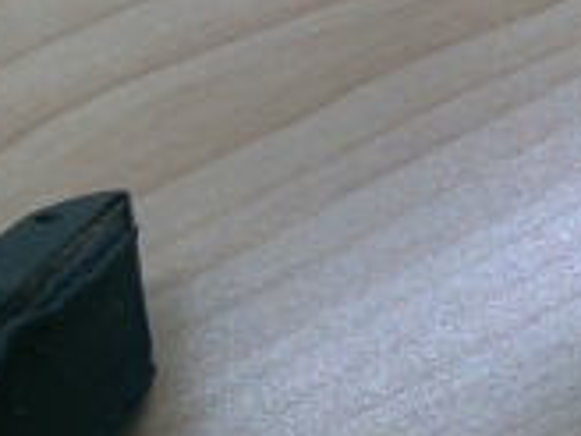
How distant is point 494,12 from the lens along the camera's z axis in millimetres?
124

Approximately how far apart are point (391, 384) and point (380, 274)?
0.016 m

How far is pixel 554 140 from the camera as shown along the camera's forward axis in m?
0.113

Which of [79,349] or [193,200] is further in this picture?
[193,200]

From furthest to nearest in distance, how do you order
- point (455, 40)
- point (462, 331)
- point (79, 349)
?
1. point (455, 40)
2. point (462, 331)
3. point (79, 349)

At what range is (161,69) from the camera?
12.7cm

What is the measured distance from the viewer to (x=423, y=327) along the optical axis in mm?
103

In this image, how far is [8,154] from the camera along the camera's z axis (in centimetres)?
12.4

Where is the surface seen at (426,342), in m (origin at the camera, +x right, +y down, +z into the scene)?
(0.019, 0.017, 0.103)

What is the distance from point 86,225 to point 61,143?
4.1cm

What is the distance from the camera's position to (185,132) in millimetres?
121

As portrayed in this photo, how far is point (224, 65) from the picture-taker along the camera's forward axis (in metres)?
0.126

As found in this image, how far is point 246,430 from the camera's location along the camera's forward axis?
101 mm

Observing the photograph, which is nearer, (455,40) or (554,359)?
(554,359)

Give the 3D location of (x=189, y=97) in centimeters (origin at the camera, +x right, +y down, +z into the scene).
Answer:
(-1.5, -1.9, 12.4)

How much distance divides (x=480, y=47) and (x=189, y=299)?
2.36 inches

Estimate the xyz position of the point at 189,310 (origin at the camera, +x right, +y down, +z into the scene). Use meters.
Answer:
(-0.013, 0.013, 0.109)

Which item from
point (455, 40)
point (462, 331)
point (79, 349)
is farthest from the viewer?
point (455, 40)

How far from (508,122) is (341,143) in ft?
0.084

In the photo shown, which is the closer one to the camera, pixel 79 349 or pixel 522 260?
pixel 79 349

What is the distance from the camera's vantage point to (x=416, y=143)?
116 millimetres

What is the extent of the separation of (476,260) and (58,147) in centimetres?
6.5

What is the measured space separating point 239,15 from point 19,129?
38 millimetres
